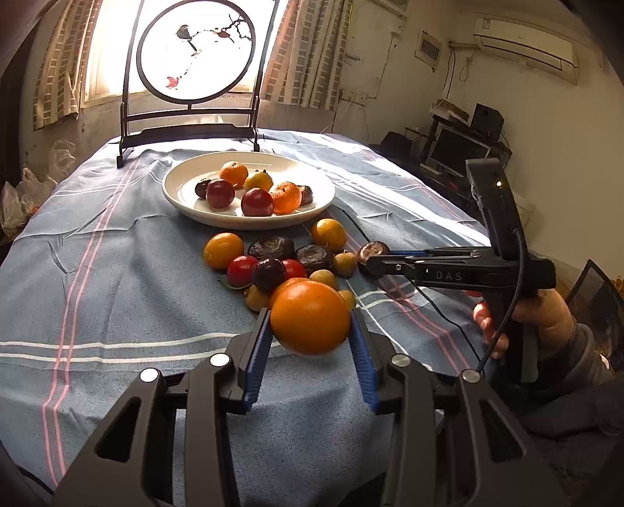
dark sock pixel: dark sock not found
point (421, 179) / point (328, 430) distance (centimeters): 128.1
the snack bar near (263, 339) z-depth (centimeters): not visible
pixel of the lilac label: lilac label not visible
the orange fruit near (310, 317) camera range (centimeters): 10.4
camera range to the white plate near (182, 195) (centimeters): 29.7
